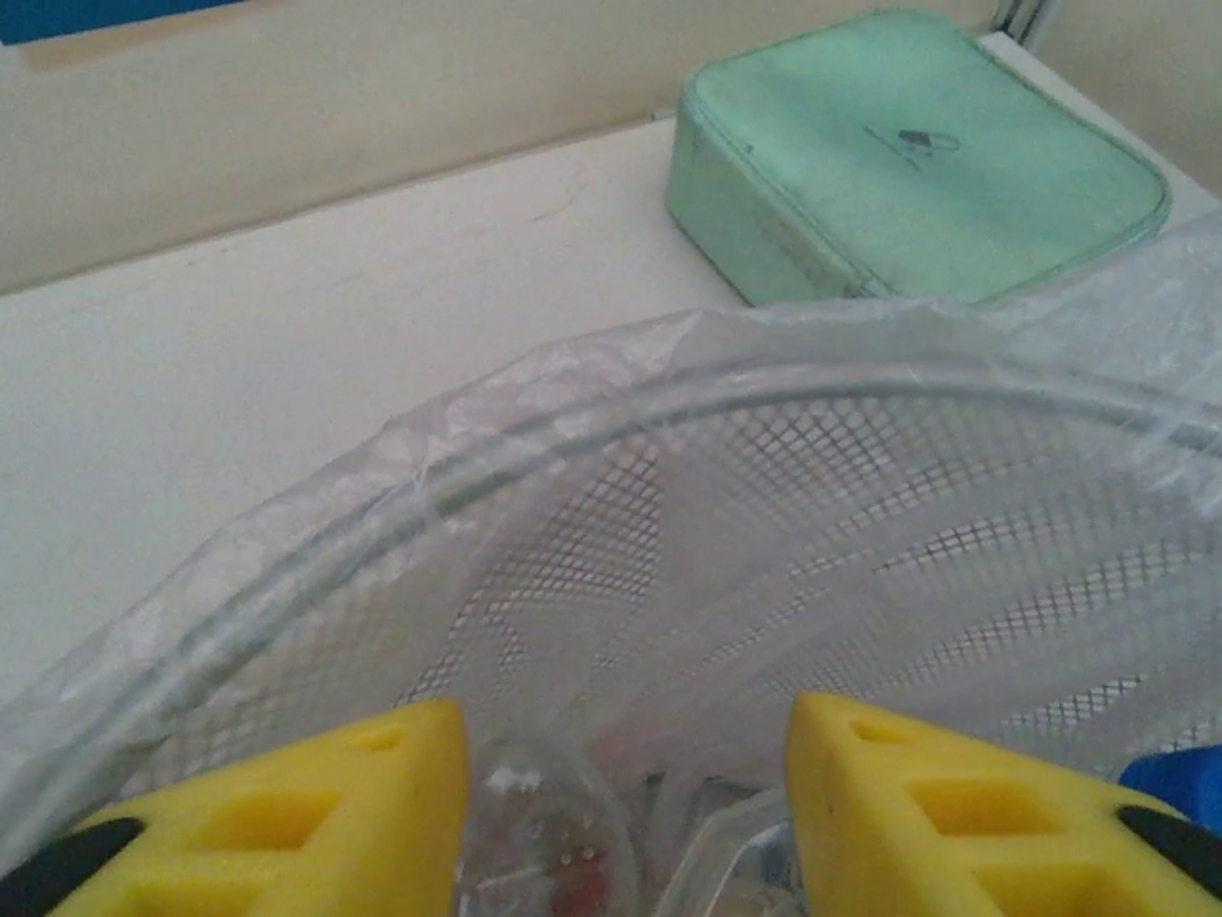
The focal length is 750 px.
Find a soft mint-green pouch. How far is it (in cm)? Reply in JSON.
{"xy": [896, 153], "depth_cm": 45.5}
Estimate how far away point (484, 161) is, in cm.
58.1
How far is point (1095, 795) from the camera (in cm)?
6.6
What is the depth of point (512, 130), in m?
0.58
